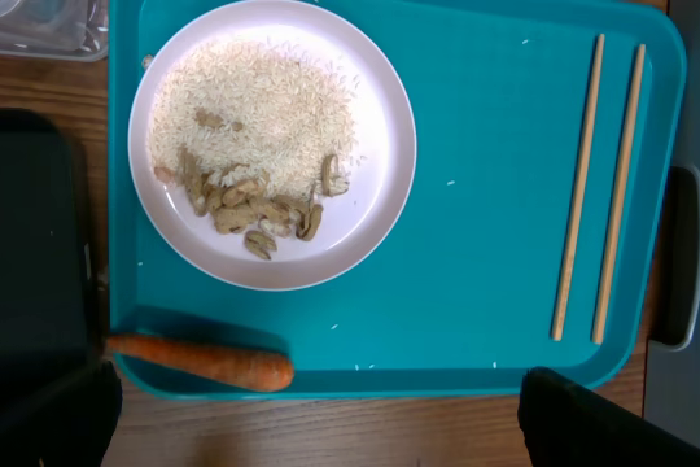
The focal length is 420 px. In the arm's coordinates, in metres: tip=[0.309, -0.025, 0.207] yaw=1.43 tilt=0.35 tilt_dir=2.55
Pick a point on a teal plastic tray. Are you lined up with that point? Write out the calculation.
Teal plastic tray: pixel (425, 324)
Going straight down, the gripper lands at: (274, 242)
Offset right in the image ≈ 0.118 m
Offset up in the image ≈ -0.069 m
Image right, in the arm's axes = (cos(yaw), sin(yaw)) = (cos(1.43), sin(1.43)) = (0.140, 0.990)
Image up, in the arm's axes = (-sin(yaw), cos(yaw)) = (-0.990, 0.140)
Move = offset right × image right + offset up × image up = 0.118 × (0.140, 0.990) + (-0.069) × (-0.990, 0.140) = (0.085, 0.107) m
Goal = tip + move = (0.309, -0.025) + (0.085, 0.107) = (0.394, 0.082) m
Length of the move = √(0.085² + 0.107²) = 0.137 m
Lined up (within 0.02 m)? 0.137 ≥ 0.02, so no
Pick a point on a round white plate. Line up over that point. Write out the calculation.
Round white plate: pixel (281, 21)
Going straight down, the gripper lands at: (274, 242)
Offset right in the image ≈ 0.005 m
Offset up in the image ≈ 0.143 m
Image right, in the arm's axes = (cos(yaw), sin(yaw)) = (cos(1.43), sin(1.43)) = (0.140, 0.990)
Image up, in the arm's axes = (-sin(yaw), cos(yaw)) = (-0.990, 0.140)
Move = offset right × image right + offset up × image up = 0.005 × (0.140, 0.990) + 0.143 × (-0.990, 0.140) = (-0.141, 0.025) m
Goal = tip + move = (0.309, -0.025) + (-0.141, 0.025) = (0.168, 0.000) m
Length of the move = √((-0.141)² + 0.025²) = 0.143 m
Lined up already (within 0.02 m)? 0.143 ≥ 0.02, so no
